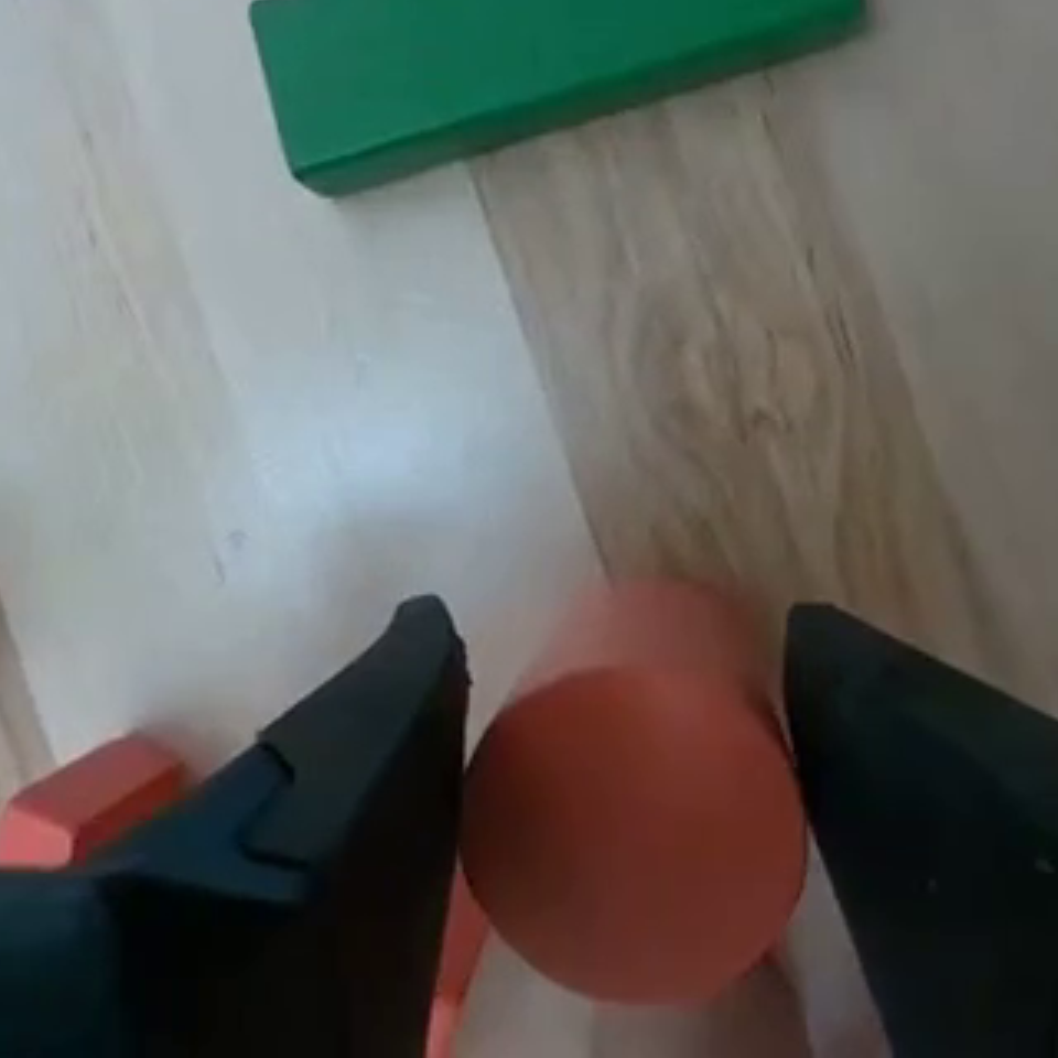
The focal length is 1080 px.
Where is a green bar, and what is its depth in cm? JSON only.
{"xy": [557, 18], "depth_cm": 13.2}
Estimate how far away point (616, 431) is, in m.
0.147
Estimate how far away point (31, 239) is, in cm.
15.6
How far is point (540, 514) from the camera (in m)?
0.149
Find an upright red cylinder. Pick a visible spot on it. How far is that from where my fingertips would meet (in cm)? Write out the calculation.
Where the fingertips would meet: pixel (625, 661), depth ≈ 11.0 cm
Upright red cylinder: pixel (633, 811), depth ≈ 8.9 cm
Forward = object depth - fingertip depth = 8.9 - 11.0 = -2.1 cm
Right of the fingertips ≈ -0.1 cm
Down from the fingertips ≈ 0.9 cm
Straight-line distance = √(forward² + right² + down²) = √((-2.1)² + (-0.1)² + 0.9²) = 2.3 cm
